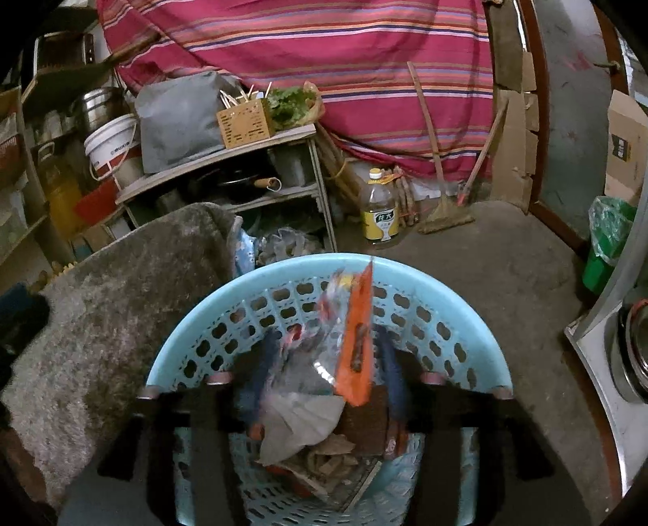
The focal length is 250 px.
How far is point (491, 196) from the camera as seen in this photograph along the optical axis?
1208mm

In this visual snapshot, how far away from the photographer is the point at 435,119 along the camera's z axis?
0.95 meters

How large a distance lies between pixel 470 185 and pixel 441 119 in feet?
1.28

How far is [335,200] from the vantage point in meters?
1.09

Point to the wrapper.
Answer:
[359,336]

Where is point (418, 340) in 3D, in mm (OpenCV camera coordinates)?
(84, 67, 207)

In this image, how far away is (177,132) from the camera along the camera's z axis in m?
0.65

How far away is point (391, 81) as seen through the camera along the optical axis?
856mm

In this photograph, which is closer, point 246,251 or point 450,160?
point 246,251

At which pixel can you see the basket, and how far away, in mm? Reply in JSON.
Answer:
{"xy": [198, 311], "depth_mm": 189}

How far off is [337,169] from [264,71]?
1.777 feet

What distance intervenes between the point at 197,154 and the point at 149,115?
0.27 meters

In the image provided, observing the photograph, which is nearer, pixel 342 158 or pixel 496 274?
pixel 496 274

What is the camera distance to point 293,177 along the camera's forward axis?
76.8 centimetres

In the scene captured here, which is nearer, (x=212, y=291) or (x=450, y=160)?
(x=212, y=291)

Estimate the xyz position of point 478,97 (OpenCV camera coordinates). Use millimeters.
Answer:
(778, -855, 868)

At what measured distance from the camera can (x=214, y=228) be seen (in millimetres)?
400

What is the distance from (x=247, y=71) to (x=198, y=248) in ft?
2.97

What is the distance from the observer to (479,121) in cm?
95.5
